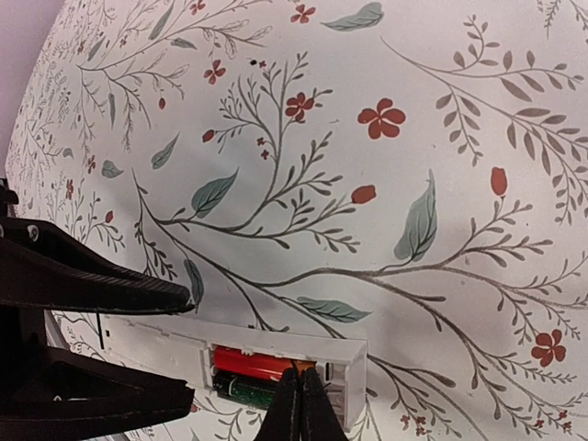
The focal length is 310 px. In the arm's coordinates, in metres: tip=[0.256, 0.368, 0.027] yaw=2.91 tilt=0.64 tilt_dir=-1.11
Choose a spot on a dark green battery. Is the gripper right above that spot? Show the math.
Dark green battery: pixel (248, 390)
Spot straight below the gripper: (326, 352)
Gap right in the image ≈ -0.022 m
Gap up in the image ≈ -0.011 m
Image right, in the arm's axes = (cos(yaw), sin(yaw)) = (cos(2.91), sin(2.91)) = (-0.973, 0.230)
Image up, in the arm's axes = (-sin(yaw), cos(yaw)) = (-0.230, -0.973)
Move = gap right * image right + gap up * image up = -0.022 * (-0.973, 0.230) + (-0.011) * (-0.230, -0.973) = (0.024, 0.006) m
Target = tip + move = (0.256, 0.368) + (0.024, 0.006) = (0.280, 0.374) m
Distance to move = sqrt(0.024^2 + 0.006^2) = 0.025 m
Lined up (within 0.02 m)? 0.025 >= 0.02, so no
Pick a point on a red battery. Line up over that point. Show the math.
Red battery: pixel (260, 367)
Spot straight below the gripper: (326, 352)
Gap right in the image ≈ -0.017 m
Gap up in the image ≈ 0.000 m
Image right, in the arm's axes = (cos(yaw), sin(yaw)) = (cos(2.91), sin(2.91)) = (-0.973, 0.230)
Image up, in the arm's axes = (-sin(yaw), cos(yaw)) = (-0.230, -0.973)
Move = gap right * image right + gap up * image up = -0.017 * (-0.973, 0.230) + 0.000 * (-0.230, -0.973) = (0.017, -0.004) m
Target = tip + move = (0.256, 0.368) + (0.017, -0.004) = (0.273, 0.364) m
Distance to move = sqrt(0.017^2 + (-0.004)^2) = 0.017 m
Lined up before the move (within 0.02 m)? 0.017 < 0.02, so yes
